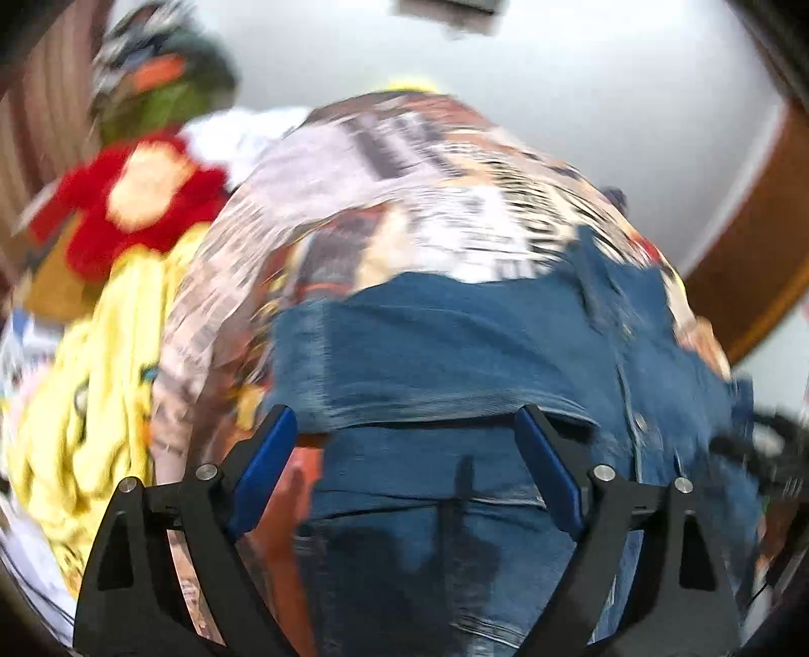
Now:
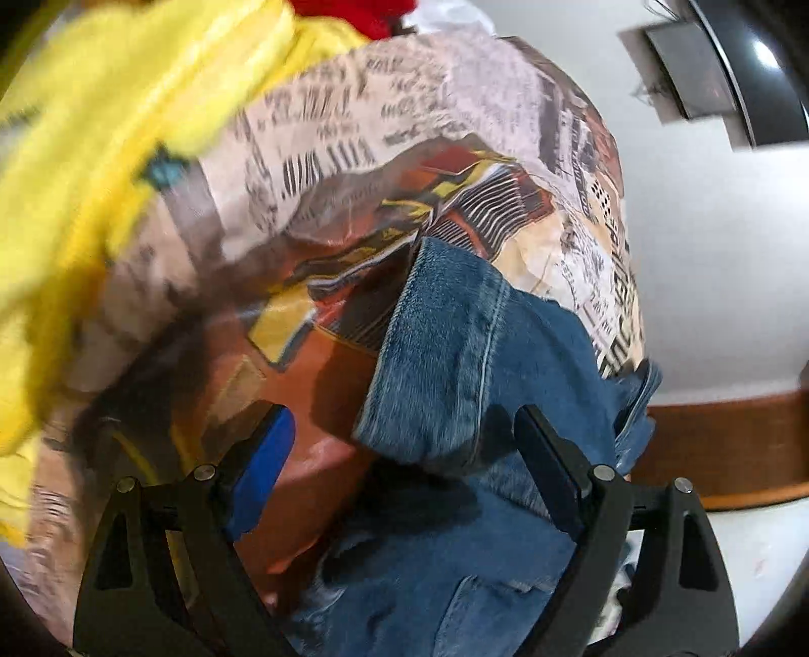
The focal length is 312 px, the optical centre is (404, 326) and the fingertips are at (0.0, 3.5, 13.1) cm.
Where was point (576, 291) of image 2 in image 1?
[445, 246]
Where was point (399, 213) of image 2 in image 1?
[262, 315]
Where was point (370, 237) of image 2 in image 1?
[255, 339]
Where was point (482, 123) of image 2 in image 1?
[309, 208]
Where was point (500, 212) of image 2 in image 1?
[340, 255]
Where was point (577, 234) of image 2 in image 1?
[425, 206]
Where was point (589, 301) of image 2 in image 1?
[467, 240]
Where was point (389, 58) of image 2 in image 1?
[219, 236]
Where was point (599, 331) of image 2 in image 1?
[500, 249]
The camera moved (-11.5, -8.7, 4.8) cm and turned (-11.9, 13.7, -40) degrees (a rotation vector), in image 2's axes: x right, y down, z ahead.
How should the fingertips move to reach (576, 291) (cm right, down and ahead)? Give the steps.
Same point in image 1: (445, 246)
Lens distortion: too large to triangulate
Depth ≈ 25.2 cm
Right of the camera ≈ 15.6 cm
Down from the camera ≈ -3.2 cm
Offset = (right, down, depth) - fingertips = (15.6, -3.2, 25.2) - (0.0, 3.5, 13.1) = (15.6, -6.7, 12.1) cm
Between the fingers? no
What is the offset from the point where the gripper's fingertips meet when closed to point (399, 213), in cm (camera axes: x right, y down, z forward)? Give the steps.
Same point in image 1: (262, 315)
Lens distortion: too large to triangulate
Depth ≈ 14.7 cm
Right of the camera ≈ -0.3 cm
Down from the camera ≈ -5.6 cm
Offset = (right, down, depth) - fingertips = (-0.3, -5.6, 14.7) - (0.0, 3.5, 13.1) = (-0.3, -9.1, 1.6) cm
Between the fingers? no
